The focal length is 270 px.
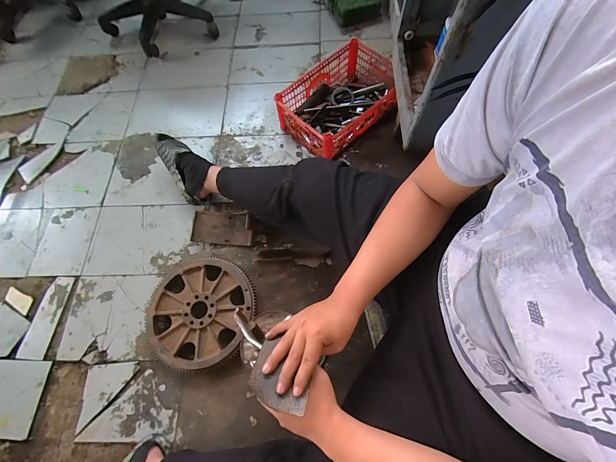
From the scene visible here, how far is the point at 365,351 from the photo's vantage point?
28.81 inches

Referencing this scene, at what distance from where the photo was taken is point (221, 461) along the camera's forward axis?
569mm

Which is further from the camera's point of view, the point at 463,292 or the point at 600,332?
the point at 463,292

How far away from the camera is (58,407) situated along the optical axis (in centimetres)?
71.3

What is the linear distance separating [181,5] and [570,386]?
154.2 centimetres

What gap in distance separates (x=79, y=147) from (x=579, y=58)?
1.33m

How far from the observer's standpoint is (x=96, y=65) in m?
1.08

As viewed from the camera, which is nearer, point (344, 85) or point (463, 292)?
point (463, 292)

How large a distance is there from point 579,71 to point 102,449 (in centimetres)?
108.7

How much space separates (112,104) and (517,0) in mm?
1278

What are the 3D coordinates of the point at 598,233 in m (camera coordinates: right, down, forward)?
(0.213, 0.002, 0.198)

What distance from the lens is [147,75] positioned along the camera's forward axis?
3.523ft

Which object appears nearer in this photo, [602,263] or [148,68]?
[602,263]

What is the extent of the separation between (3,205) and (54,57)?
676mm

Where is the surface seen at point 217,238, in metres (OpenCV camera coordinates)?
(-0.290, 0.025, 0.867)

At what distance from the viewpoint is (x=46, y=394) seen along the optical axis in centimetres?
72.4

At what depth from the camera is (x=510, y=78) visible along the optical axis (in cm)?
24.6

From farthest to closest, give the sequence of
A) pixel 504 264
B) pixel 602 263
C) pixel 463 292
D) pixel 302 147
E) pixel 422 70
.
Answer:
pixel 302 147
pixel 422 70
pixel 463 292
pixel 504 264
pixel 602 263

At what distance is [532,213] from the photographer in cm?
25.5

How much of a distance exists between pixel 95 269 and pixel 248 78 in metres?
0.89

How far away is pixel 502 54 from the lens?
25.2 cm

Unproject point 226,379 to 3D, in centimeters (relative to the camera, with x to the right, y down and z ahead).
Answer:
(-22.2, 40.4, 73.5)

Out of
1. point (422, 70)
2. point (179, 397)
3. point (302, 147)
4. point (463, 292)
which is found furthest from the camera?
point (302, 147)
